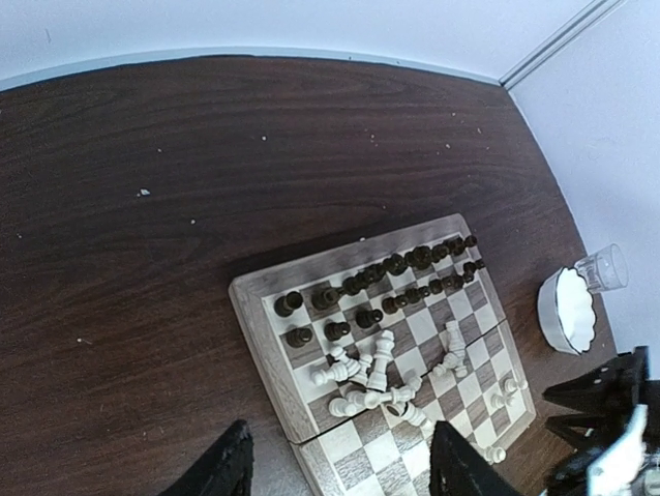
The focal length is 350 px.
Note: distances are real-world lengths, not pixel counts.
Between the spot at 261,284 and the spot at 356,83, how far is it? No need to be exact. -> approx 0.32 meters
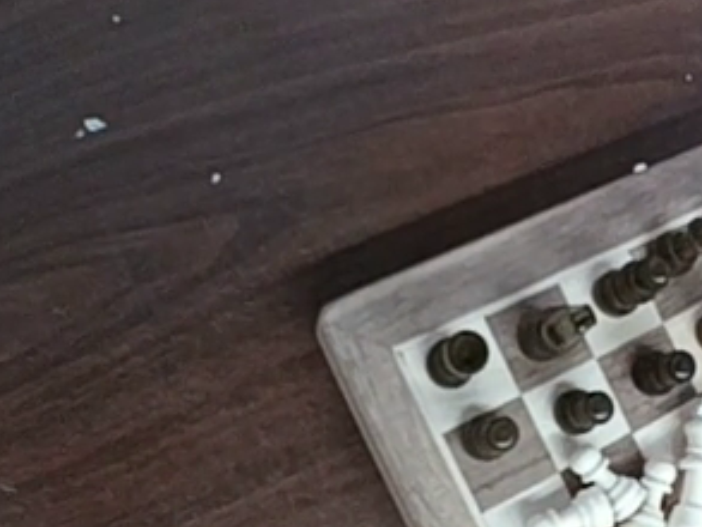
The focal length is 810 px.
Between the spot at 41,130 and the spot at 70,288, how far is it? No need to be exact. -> approx 0.07 meters
